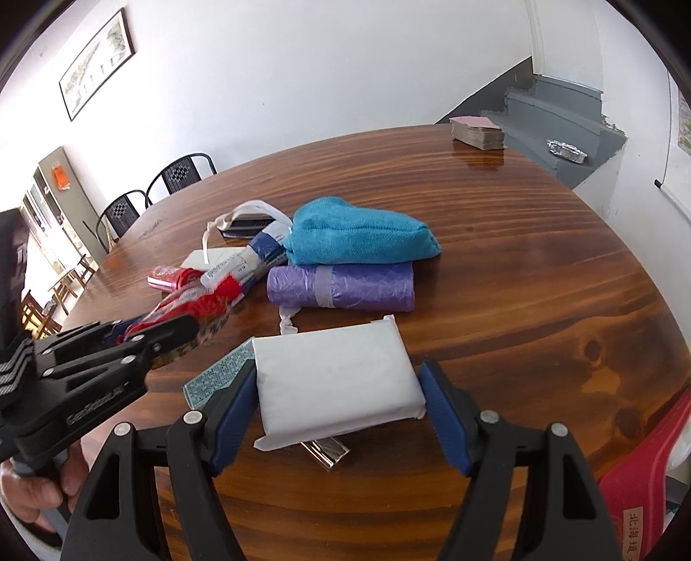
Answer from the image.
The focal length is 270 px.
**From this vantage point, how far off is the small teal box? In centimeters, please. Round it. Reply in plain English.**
About 15 cm.

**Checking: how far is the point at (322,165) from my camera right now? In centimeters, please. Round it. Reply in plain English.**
Somewhere near 43 cm.

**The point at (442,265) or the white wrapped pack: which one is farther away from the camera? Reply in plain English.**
the point at (442,265)

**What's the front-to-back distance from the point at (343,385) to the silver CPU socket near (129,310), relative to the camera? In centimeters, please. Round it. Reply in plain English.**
No silver CPU socket in view, so I can't say.

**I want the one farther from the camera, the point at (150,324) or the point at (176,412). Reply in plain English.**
The point at (176,412) sits farther back.

